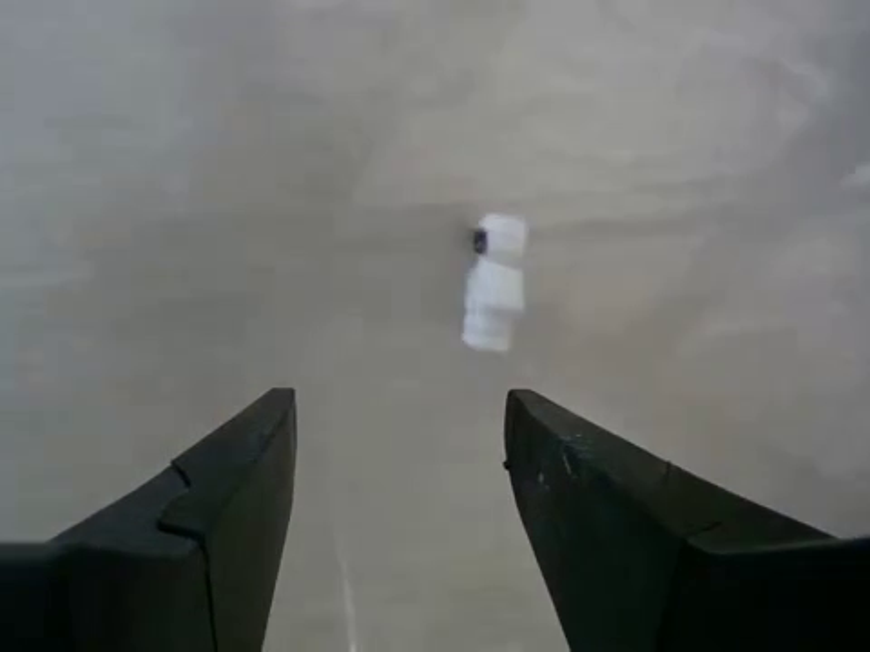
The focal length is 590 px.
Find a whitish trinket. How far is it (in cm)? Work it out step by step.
Position in the image: (495, 303)
Edge pixels: (491, 350), (499, 214)
Apparent size = √((499 - 491)² + (350 - 214)²) = 136 px
Actual size ≈ 3.8 cm
Depth = focal length × actual size / apparent size = 590 × 3.8 / 136 = 16.5 cm
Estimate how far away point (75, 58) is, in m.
0.133
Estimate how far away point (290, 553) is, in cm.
17.7
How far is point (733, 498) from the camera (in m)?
0.068
